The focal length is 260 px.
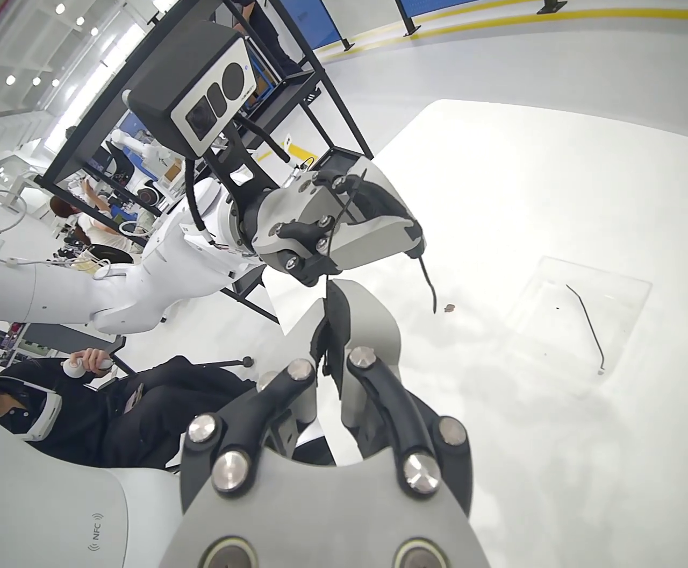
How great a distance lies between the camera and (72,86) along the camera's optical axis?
12.120ft

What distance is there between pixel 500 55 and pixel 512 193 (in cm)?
210.8

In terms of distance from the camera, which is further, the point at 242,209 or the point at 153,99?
the point at 242,209

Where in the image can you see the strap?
[337, 220]

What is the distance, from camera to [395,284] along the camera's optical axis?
409mm

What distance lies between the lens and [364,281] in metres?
0.452

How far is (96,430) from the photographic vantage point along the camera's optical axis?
790mm

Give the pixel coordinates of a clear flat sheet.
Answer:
(618, 291)

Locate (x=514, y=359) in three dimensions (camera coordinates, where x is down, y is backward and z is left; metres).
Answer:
(0.079, -0.271, -0.197)

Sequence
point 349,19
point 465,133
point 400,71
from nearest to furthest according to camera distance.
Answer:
point 465,133, point 400,71, point 349,19

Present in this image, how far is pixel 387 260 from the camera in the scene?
1.454ft

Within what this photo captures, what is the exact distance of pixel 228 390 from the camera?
935 mm

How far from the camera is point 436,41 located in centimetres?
223.5

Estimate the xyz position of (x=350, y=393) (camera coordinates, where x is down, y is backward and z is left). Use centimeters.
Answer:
(3.4, -8.4, -0.6)

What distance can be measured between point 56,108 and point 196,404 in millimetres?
5894

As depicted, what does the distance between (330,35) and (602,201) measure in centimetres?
462.0

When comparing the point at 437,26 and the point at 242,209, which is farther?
the point at 437,26

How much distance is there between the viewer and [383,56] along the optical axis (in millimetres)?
2714

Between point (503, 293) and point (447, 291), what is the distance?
6.7cm
